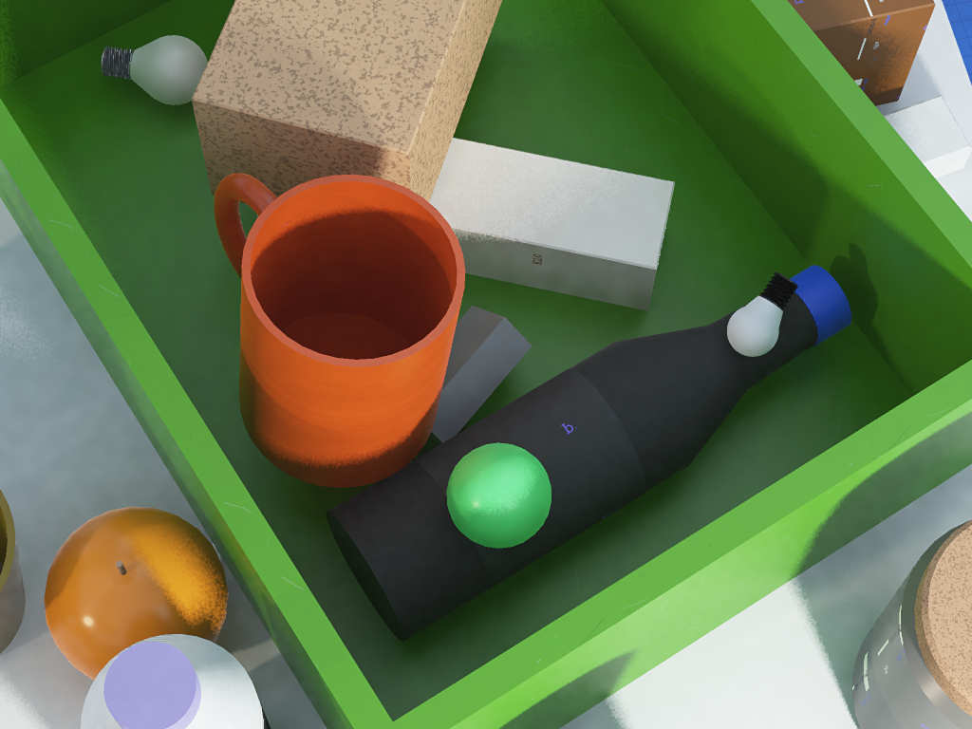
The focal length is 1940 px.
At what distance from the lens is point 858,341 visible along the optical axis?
85.0 cm

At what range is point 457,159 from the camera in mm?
836

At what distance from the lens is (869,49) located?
2.791 ft

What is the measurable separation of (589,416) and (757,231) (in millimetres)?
153

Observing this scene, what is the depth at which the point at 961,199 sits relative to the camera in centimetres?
88.2

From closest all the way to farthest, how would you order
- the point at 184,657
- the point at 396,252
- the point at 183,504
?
the point at 184,657
the point at 396,252
the point at 183,504

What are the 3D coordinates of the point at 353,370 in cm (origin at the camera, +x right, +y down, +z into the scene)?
(-4.7, 0.2, 68.2)

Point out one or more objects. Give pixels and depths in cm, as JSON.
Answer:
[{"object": "ball", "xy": [498, 495], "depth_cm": 71.7}, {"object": "bulb", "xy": [159, 67], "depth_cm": 86.8}]

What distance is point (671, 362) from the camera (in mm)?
783

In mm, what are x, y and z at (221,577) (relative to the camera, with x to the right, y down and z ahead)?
(-104, 84, 764)

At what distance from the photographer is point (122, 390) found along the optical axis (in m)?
0.817

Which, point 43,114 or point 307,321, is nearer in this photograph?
point 307,321

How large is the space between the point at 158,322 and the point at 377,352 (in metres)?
0.113

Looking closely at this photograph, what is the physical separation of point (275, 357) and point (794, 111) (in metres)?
0.249

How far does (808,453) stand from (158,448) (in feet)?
0.900

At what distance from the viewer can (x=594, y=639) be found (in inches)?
26.68

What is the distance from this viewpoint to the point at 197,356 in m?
0.843

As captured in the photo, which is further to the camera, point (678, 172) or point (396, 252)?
point (678, 172)
